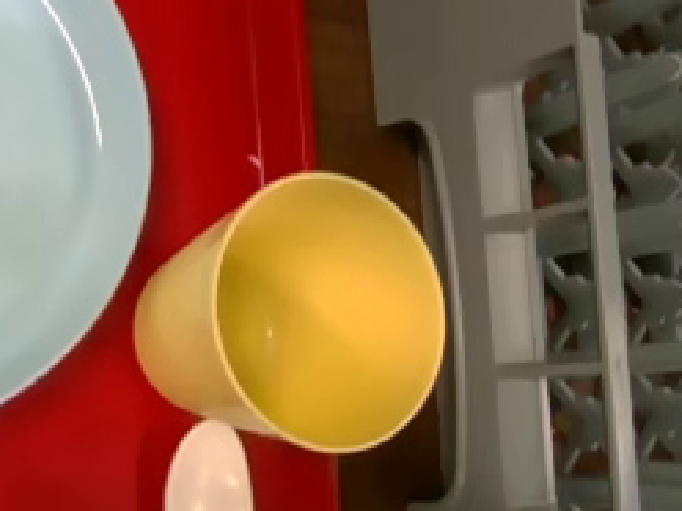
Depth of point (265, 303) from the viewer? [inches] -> approximately 12.1 inches
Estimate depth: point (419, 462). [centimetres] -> approximately 35.5 centimetres
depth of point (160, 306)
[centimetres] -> approximately 26.6 centimetres
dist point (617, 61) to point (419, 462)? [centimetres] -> approximately 20.9 centimetres
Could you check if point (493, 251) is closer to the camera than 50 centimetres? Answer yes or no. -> yes
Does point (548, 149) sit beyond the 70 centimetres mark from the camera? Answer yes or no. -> no
